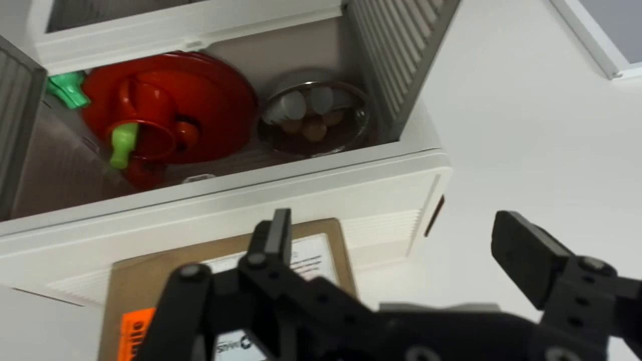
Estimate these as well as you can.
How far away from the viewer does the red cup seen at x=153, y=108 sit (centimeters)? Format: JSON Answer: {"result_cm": 50.9}
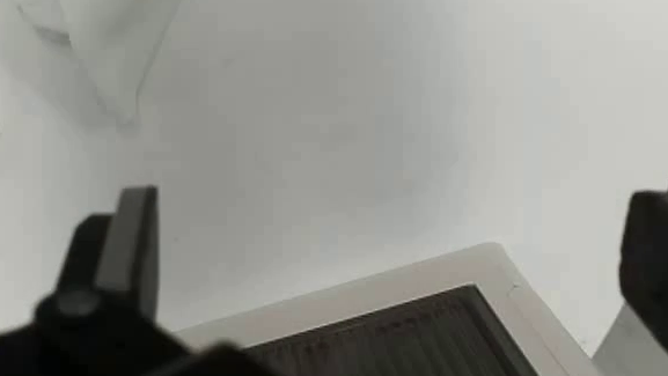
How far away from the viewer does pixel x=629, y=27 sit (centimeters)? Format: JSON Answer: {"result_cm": 64.9}
